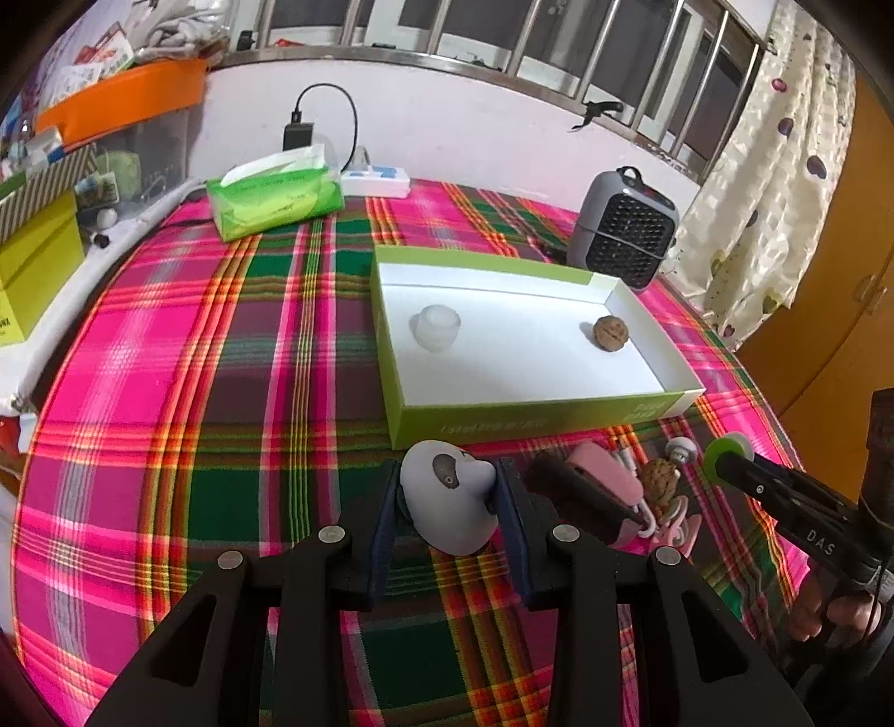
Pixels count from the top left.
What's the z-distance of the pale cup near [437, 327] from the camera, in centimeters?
Roughly 20.9cm.
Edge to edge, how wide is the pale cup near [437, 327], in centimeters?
Roughly 3.0cm.
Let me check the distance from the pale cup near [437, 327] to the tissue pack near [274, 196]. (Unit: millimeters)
Roughly 233mm.
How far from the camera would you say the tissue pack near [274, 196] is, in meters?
Roughly 0.275m.
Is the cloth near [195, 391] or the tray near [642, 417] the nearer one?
The cloth.
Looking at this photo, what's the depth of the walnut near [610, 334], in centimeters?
Roughly 26.0cm.
